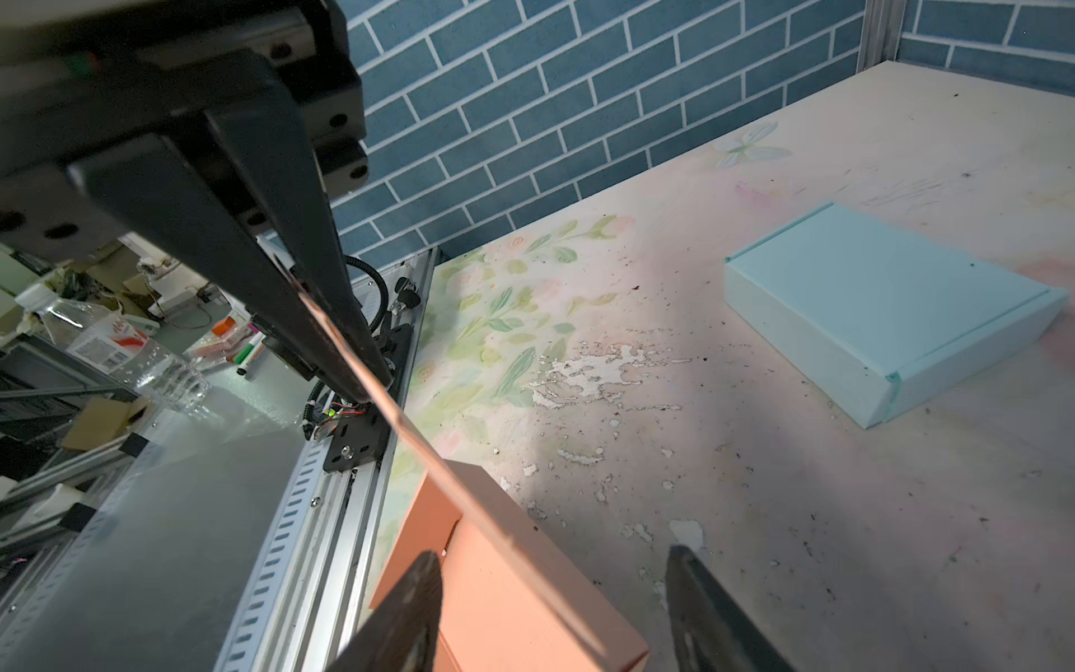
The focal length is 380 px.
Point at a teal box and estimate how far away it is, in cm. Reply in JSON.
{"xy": [886, 313], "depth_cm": 23.9}
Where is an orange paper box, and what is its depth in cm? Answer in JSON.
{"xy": [501, 633], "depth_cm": 22.4}
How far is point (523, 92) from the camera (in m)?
0.552
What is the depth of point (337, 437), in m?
0.426
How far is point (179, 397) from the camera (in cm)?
60.8
